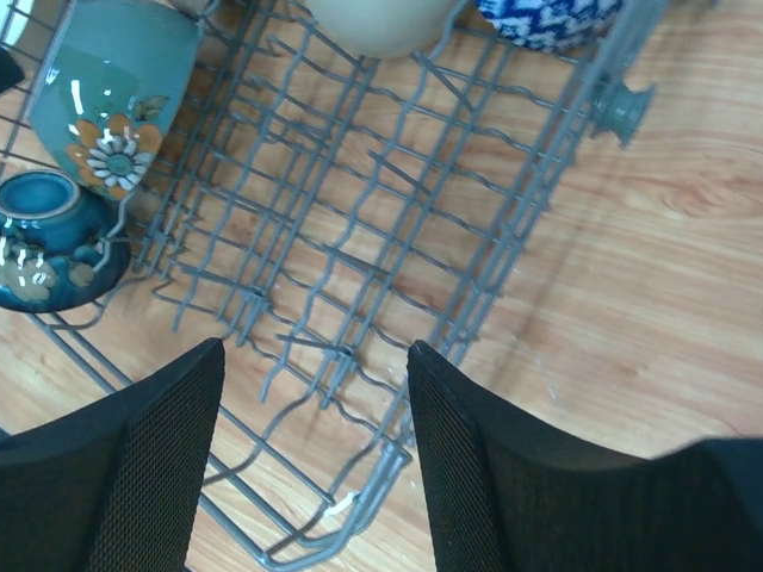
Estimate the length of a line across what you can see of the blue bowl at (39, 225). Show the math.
Real span ≈ 10.6 cm
Edges: (14, 177), (67, 308)
Span in pixels = √((67 - 14)² + (308 - 177)²) = 141 px
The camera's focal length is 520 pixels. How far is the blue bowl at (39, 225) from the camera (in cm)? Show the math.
Depth = focal length · real span / span in pixels = 520 · 10.6 / 141 = 39.1 cm
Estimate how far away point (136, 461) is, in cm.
8.3
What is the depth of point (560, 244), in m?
0.30
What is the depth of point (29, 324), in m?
0.52
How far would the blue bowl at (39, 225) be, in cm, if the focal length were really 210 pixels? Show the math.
Depth = focal length · real span / span in pixels = 210 · 10.6 / 141 = 15.8 cm
